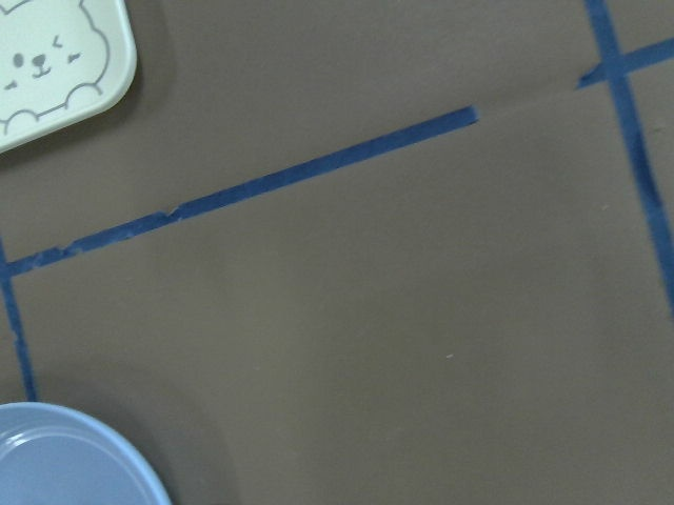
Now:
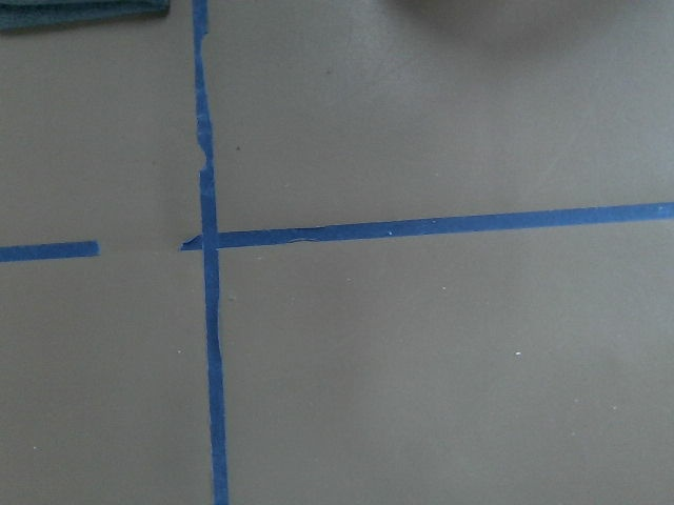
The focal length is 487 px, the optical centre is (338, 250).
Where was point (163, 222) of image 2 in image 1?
[549, 61]
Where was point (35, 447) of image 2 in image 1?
[449, 354]
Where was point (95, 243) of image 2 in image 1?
[470, 108]
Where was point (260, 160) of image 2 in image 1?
out of view
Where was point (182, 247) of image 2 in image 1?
[580, 84]
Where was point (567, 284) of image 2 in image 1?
out of view
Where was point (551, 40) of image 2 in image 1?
out of view
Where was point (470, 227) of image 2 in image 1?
out of view
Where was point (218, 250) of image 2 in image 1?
[627, 76]
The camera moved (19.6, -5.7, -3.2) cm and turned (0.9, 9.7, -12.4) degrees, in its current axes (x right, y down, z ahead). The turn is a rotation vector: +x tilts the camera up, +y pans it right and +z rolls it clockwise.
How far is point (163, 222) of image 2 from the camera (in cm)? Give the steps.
In image 1: (549, 61)
Lens distortion: small
Without the rotation = (549, 61) rotated by (-0.9, -9.7, 12.4) degrees = (488, 119)
Shift in x = 488 − 163 = 325 px
Pixels from centre = 488 − 338 = 150 px
Depth = (focal length × move right − pixels from centre × move ahead) ÷ shift = (487 × 19.6 − 150 × (-3.2)) ÷ 325 = (9545.2 − (-480)) ÷ 325 = 10025.2 ÷ 325 = 30.8 cm
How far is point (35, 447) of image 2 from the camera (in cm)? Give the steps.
In image 1: (449, 354)
Lens distortion: small
Without the rotation = (449, 354) rotated by (-0.9, -9.7, 12.4) degrees = (340, 372)
Shift in x = 340 − 35 = 305 px
Pixels from centre = 340 − 338 = 2 px
Depth = (focal length × move right − pixels from centre × move ahead) ÷ shift = (487 × 19.6 − 2 × (-3.2)) ÷ 305 = (9545.2 − (-6.4)) ÷ 305 = 9551.6 ÷ 305 = 31.3 cm
